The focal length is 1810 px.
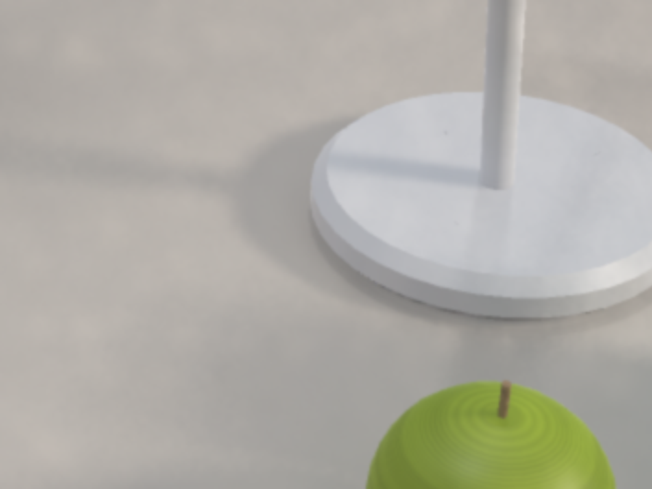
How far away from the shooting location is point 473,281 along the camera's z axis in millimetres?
585

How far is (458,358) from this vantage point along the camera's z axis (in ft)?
1.893

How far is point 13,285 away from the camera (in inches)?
23.48

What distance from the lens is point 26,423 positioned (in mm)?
539

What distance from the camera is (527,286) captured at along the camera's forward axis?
58.5 centimetres
